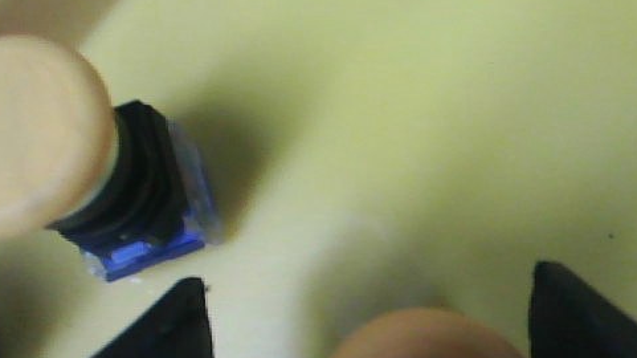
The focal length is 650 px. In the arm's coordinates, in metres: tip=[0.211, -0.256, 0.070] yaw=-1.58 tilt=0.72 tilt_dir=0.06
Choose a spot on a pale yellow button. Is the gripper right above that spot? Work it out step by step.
Pale yellow button: pixel (29, 131)
Going straight down, the gripper lands at: (379, 321)
Offset right in the picture ≈ -0.060 m
Offset up in the picture ≈ 0.032 m
Picture right, in the arm's axes = (cos(yaw), sin(yaw)) = (cos(-1.58), sin(-1.58)) = (-0.009, -1.000)
Picture up, in the arm's axes = (-sin(yaw), cos(yaw)) = (1.000, -0.009)
Move = offset right × picture right + offset up × picture up = -0.060 × (-0.009, -1.000) + 0.032 × (1.000, -0.009) = (0.033, 0.060) m
Target = tip + move = (0.211, -0.256) + (0.033, 0.060) = (0.244, -0.196) m
Length of the move = √(0.033² + 0.060²) = 0.068 m
Lined up (within 0.02 m)? 0.068 ≥ 0.02, so no
